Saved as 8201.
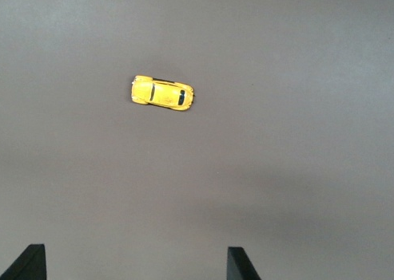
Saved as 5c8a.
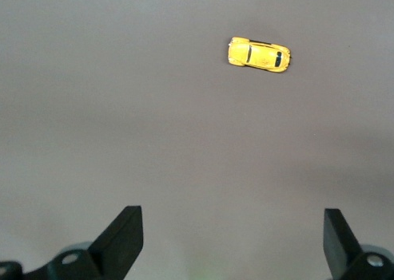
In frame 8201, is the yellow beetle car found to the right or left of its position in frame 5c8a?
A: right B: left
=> B
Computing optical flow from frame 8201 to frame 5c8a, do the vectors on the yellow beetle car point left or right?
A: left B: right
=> B
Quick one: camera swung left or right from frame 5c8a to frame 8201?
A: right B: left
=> A
